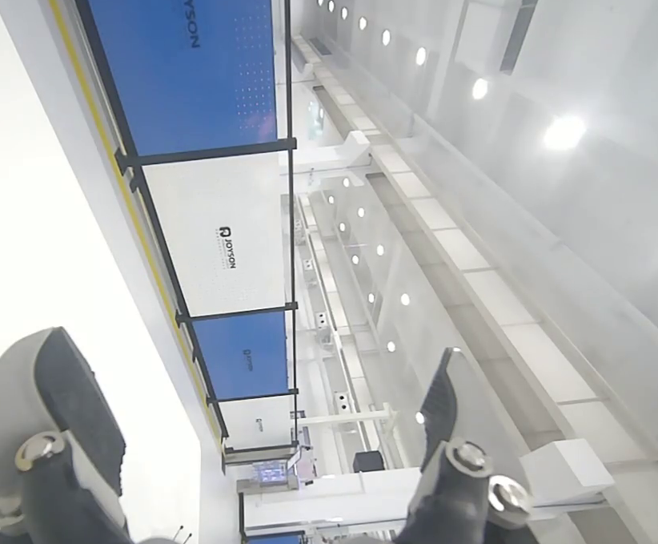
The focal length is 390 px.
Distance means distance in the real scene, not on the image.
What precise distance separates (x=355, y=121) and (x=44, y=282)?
29.896 ft

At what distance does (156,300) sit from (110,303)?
2.257m

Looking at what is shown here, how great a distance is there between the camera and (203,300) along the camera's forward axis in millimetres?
2857

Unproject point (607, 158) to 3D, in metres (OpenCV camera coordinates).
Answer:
(2.907, -1.163, 4.657)

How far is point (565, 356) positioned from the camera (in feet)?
15.895

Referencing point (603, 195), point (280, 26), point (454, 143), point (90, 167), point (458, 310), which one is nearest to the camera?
point (90, 167)

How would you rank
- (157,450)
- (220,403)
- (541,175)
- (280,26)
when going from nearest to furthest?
(157,450) → (280,26) → (220,403) → (541,175)

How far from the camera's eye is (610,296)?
4586 millimetres

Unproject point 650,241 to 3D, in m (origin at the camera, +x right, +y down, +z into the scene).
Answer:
(3.122, -0.260, 4.247)

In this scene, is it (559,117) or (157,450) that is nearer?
(157,450)

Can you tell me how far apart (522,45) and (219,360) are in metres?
5.715

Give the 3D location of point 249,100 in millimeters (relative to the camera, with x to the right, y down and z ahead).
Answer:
(-463, -955, 2156)

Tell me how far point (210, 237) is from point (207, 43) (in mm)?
1101

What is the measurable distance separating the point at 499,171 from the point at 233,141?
491.1cm

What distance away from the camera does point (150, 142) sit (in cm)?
216.9

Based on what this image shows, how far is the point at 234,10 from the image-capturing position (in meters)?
1.953

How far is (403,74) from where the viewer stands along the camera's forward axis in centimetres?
814.6

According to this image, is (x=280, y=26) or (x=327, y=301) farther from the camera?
(x=327, y=301)

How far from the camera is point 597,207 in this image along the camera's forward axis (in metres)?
4.769

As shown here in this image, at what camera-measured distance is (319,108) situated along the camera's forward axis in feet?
30.900

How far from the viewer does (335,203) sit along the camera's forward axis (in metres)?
9.121

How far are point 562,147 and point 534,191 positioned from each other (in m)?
0.581
